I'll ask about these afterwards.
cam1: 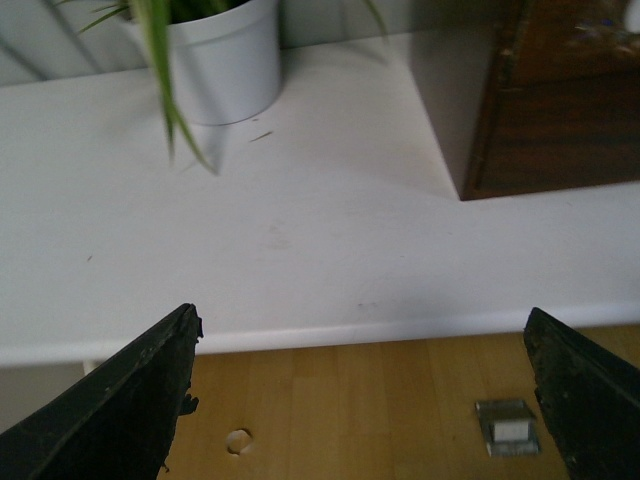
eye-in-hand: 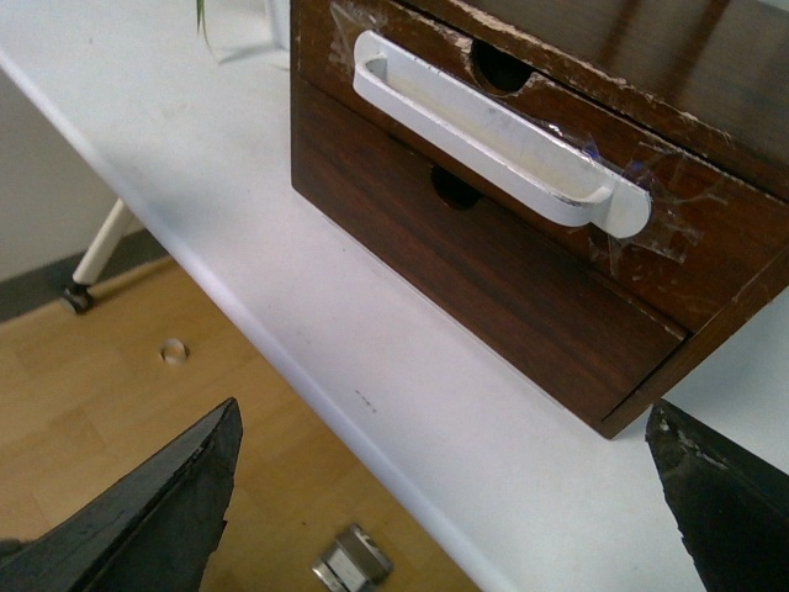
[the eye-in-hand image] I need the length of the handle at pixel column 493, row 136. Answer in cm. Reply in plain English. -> The maximum extent of the handle at pixel column 493, row 136 is roughly 18.5 cm.
